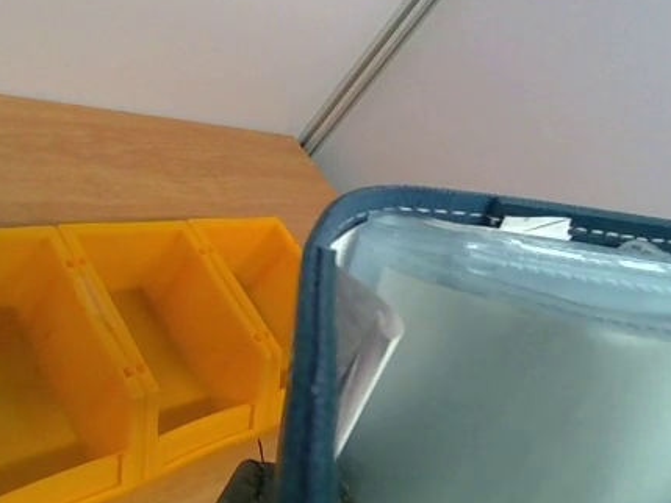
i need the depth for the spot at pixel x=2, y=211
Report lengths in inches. Roughly 19.3 in from the viewpoint.
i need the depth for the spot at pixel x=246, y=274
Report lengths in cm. Estimated at 61.4 cm.
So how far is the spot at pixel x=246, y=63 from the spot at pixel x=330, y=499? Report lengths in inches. roughly 29.7 in
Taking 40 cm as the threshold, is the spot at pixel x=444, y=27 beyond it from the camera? yes
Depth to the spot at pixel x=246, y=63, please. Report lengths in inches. Somewhere near 30.3 in.
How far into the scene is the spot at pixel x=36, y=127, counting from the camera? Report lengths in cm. The camera is 58.7 cm from the spot at pixel x=36, y=127.
